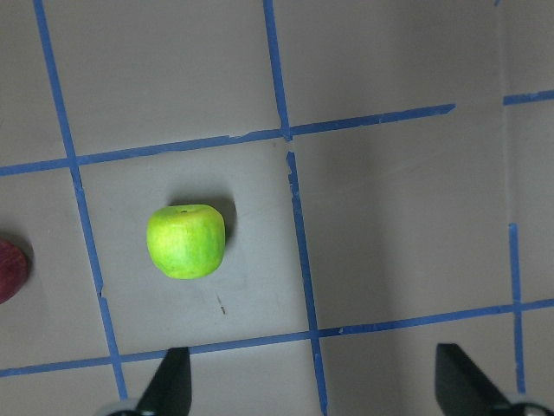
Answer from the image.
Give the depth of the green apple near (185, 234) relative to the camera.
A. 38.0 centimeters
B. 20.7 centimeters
A

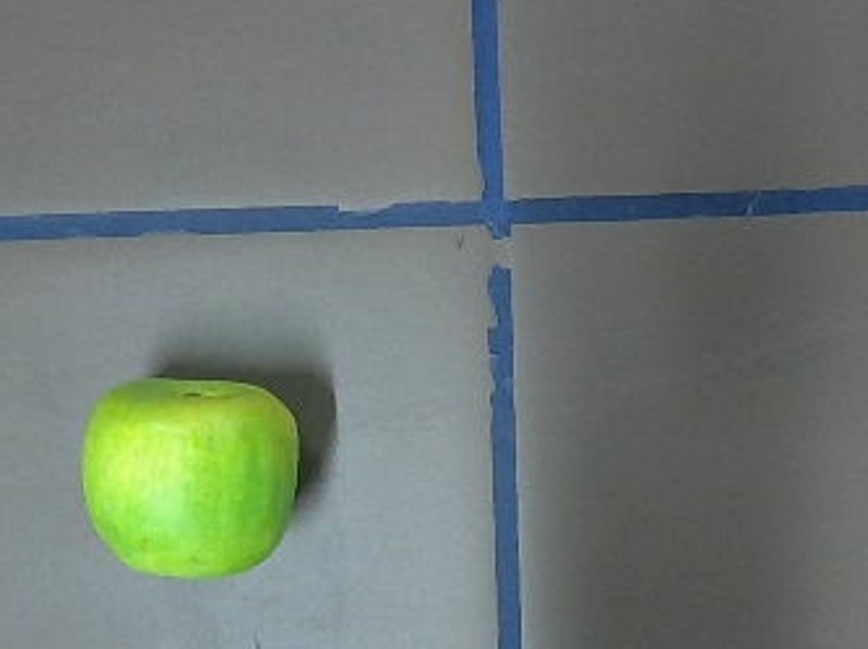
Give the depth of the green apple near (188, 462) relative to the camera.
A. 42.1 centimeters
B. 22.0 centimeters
A

